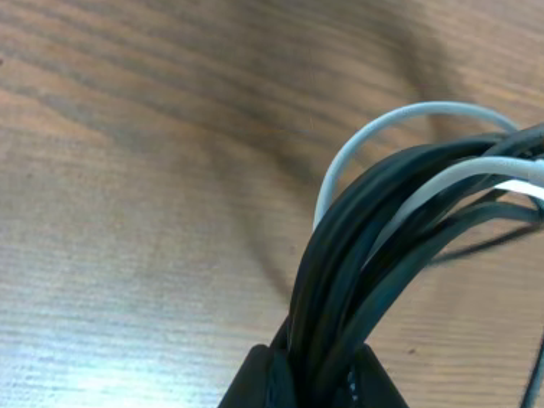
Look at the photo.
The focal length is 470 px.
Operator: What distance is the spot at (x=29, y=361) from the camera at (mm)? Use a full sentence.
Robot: Looking through the camera, the spot at (x=29, y=361) is about 212 millimetres away.
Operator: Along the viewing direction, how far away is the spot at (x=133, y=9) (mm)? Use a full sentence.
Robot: The z-distance from the camera to the spot at (x=133, y=9) is 231 millimetres.
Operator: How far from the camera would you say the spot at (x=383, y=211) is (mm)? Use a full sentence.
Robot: Measured from the camera, the spot at (x=383, y=211) is 102 millimetres away.
